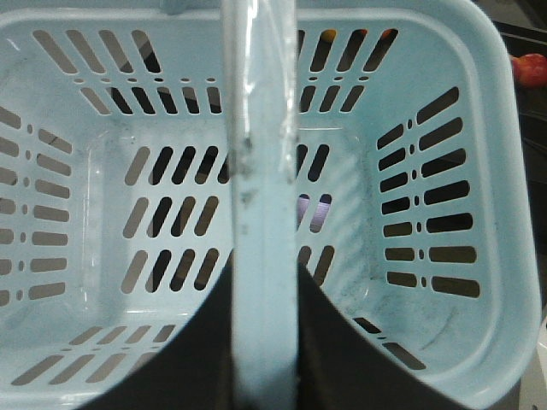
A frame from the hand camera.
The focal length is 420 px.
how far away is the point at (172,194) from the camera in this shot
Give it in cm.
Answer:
33.6 centimeters.
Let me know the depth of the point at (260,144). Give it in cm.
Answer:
8.6 centimeters.
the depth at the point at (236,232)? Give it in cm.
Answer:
8.5 centimeters.
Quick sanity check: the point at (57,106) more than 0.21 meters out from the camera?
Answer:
Yes.
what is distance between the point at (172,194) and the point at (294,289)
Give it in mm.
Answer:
264 millimeters.
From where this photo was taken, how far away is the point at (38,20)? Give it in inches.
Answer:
8.9 inches.
